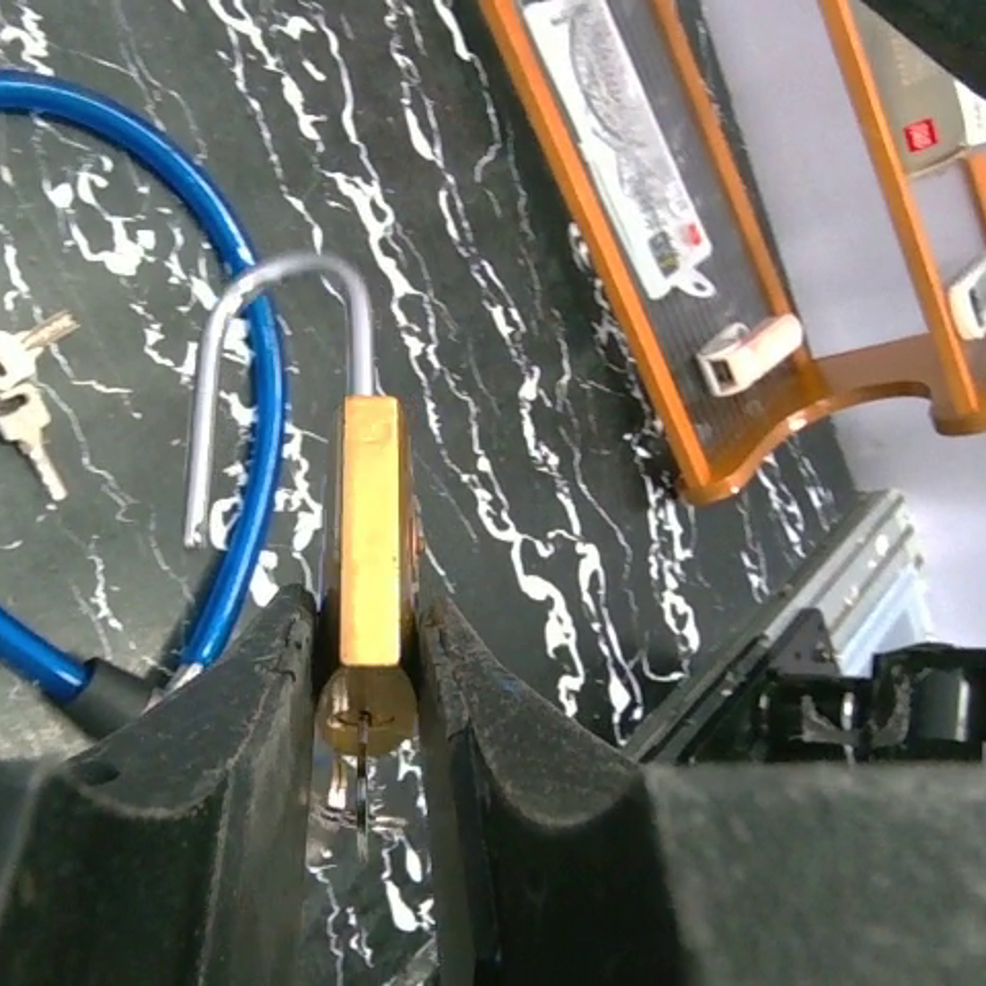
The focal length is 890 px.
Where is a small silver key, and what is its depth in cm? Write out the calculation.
Pixel: (17, 409)
Endpoints: (8, 389), (57, 499)
Span in pixels = √((57 - 8)² + (499 - 389)²) = 120 px
True span ≈ 4.1 cm
Depth = focal length × true span / span in pixels = 890 × 4.1 / 120 = 30.4 cm
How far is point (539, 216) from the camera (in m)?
0.498
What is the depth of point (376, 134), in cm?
42.5
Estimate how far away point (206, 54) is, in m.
0.370
